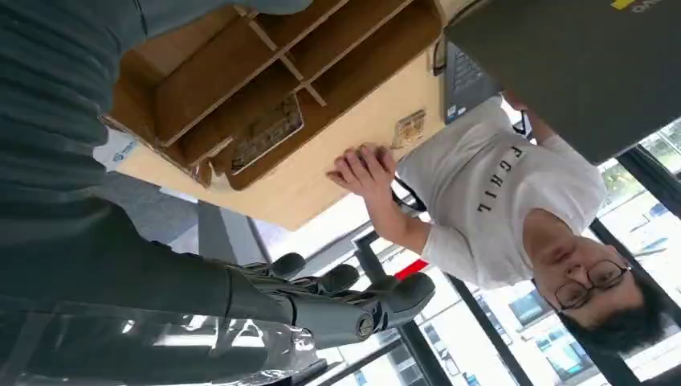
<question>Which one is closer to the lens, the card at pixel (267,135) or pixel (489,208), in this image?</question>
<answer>The card at pixel (267,135)</answer>
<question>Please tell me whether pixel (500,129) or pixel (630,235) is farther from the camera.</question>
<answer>Pixel (630,235)</answer>
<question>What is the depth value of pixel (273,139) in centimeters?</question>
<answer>21.4 cm</answer>
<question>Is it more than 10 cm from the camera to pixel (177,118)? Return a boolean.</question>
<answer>True</answer>
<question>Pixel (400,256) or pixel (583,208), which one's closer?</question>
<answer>Pixel (583,208)</answer>
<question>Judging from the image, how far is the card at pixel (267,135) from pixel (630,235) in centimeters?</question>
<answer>370.3 cm</answer>
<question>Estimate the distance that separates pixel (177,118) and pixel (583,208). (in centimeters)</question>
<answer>99.5 cm</answer>
